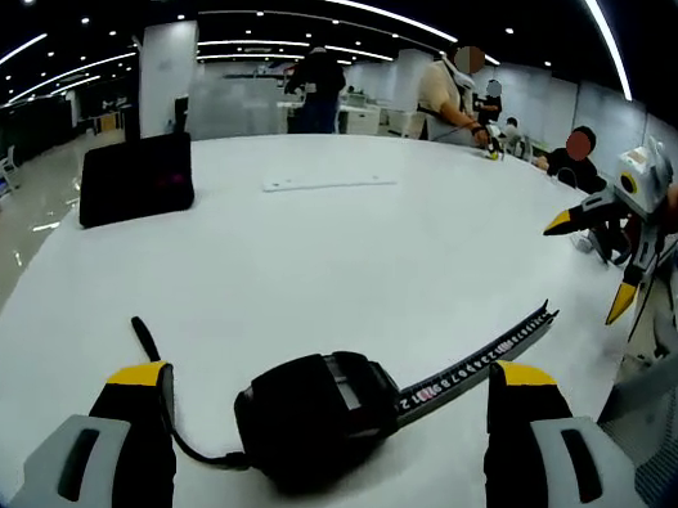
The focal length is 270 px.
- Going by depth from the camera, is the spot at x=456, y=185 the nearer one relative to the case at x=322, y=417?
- No
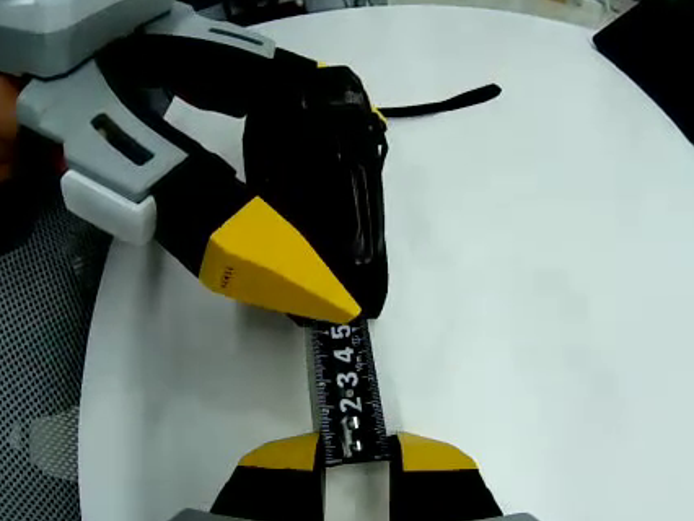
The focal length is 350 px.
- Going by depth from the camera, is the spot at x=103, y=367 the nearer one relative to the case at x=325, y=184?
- No
